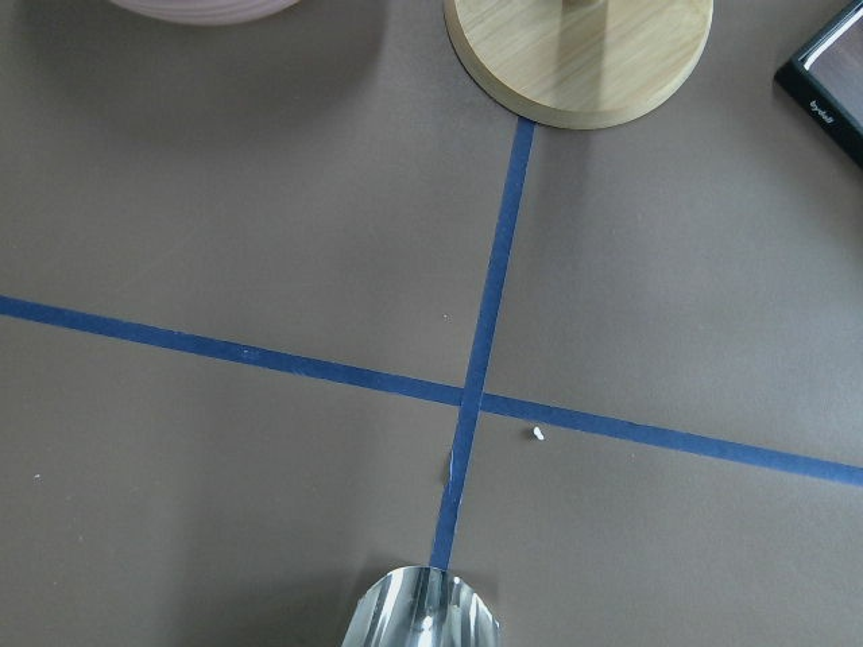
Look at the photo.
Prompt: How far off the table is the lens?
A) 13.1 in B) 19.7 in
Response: A

